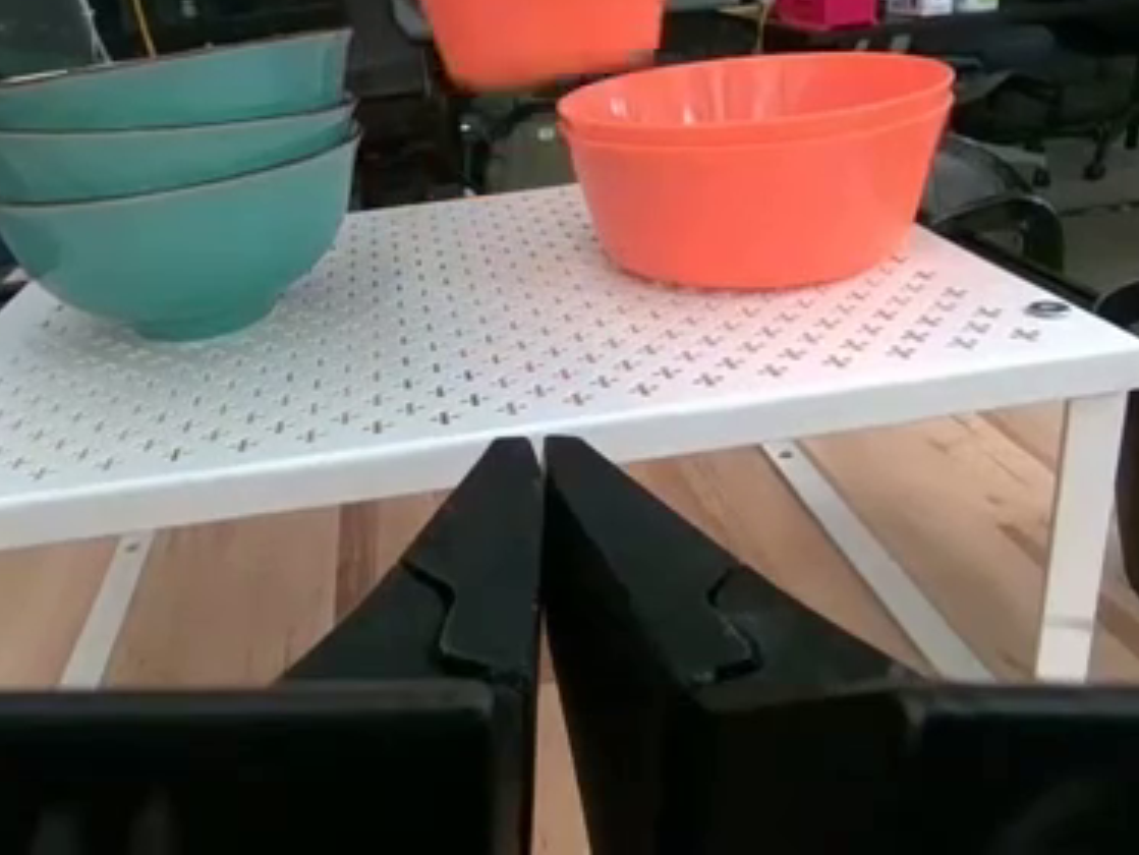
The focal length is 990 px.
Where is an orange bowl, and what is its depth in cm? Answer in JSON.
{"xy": [673, 96], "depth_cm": 37.0}
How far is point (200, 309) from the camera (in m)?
0.302
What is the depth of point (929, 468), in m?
0.453
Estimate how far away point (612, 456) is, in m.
0.234
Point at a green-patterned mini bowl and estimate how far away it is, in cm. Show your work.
Location: (172, 261)
Edges: (28, 272), (336, 227)
Size in the image = sqrt((336 - 28)**2 + (272 - 227)**2) = 311 px
Real size ~ 9.1 cm
Distance from the camera = focal length * real size / size in the image = 990 * 9.1 / 311 = 29.0 cm
